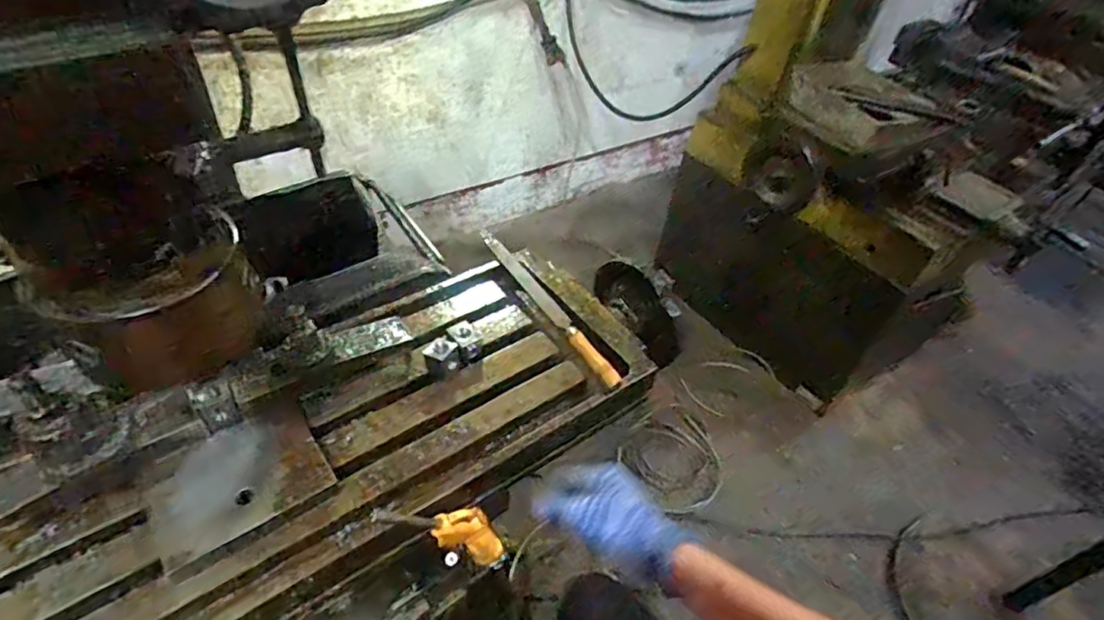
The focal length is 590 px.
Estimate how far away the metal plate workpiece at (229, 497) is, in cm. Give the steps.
Edge pixels: (153, 535), (313, 436)
Real span ≈ 15.3 cm
Apparent span = sqrt((313 - 153)^2 + (535 - 436)^2) = 188 px
Distance = focal length * real span / apparent span = 590 * 15.3 / 188 = 48.0 cm
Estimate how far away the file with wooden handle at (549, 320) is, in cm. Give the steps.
Edge pixels: (480, 235), (616, 388)
Real span ≈ 23.4 cm
Apparent span = sqrt((616 - 480)^2 + (388 - 235)^2) = 205 px
Distance = focal length * real span / apparent span = 590 * 23.4 / 205 = 67.3 cm
